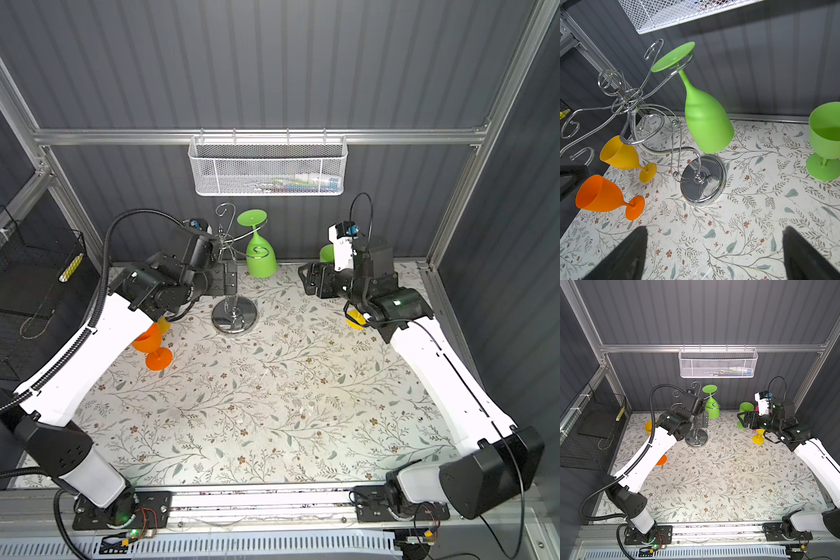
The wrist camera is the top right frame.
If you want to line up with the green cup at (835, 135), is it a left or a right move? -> For the green cup at (835, 135), it's right.
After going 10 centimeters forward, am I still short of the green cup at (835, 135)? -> Yep.
